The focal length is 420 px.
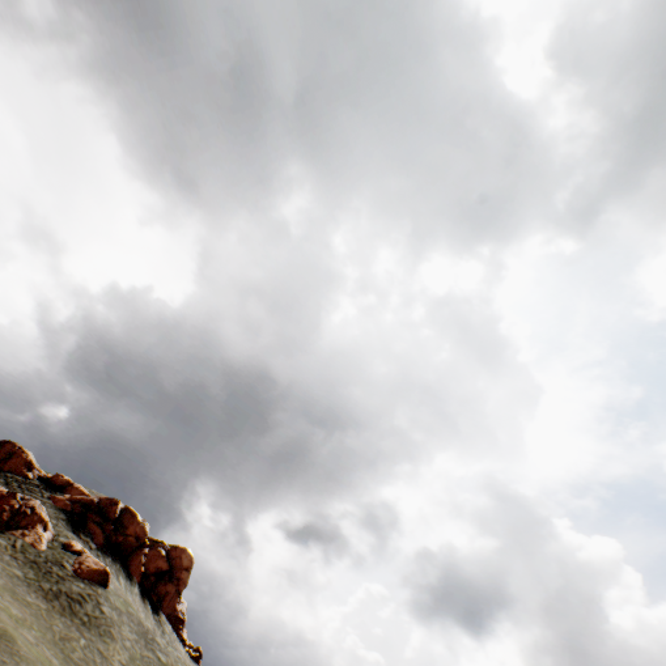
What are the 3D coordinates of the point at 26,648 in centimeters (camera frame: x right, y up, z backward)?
(-1254, -1295, -1557)

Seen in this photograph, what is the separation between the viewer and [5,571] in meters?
22.8

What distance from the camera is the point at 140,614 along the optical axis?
3324 cm

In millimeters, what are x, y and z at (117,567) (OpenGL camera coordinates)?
(-19863, -21633, -35851)

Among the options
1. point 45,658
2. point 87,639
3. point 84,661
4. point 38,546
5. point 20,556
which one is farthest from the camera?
point 38,546

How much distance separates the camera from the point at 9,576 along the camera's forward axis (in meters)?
22.5

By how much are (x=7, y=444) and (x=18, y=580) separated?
23.8 m

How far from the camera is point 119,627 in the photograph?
2584cm

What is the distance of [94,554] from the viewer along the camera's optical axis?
34.3 metres

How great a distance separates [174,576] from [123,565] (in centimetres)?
1107

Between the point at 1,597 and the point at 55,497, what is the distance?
2092cm

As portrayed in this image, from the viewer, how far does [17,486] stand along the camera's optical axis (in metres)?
36.5

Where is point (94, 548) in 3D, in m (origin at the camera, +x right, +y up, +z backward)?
(-21.22, -19.34, -34.79)

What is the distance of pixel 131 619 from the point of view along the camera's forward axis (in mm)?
28392

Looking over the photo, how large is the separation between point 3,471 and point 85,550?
607 inches

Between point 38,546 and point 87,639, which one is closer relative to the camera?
point 87,639

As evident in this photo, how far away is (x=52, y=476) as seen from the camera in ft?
136

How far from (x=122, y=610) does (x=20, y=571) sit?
7.84 metres

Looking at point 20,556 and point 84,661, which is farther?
point 20,556

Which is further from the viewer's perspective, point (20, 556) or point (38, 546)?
point (38, 546)

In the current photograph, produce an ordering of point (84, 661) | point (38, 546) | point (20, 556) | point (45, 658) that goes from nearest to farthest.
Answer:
1. point (45, 658)
2. point (84, 661)
3. point (20, 556)
4. point (38, 546)

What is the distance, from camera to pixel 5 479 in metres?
36.8

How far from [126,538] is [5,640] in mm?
26738
